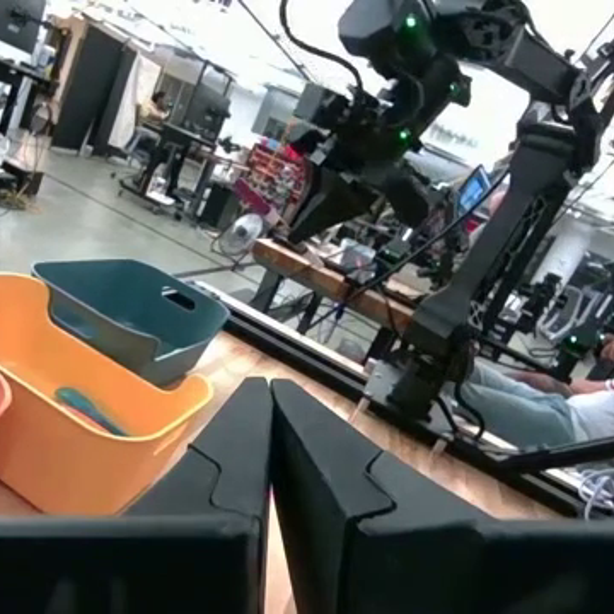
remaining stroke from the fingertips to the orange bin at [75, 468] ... 16.6 cm.
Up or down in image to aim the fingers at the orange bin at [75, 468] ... Down.
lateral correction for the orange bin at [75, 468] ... Left.
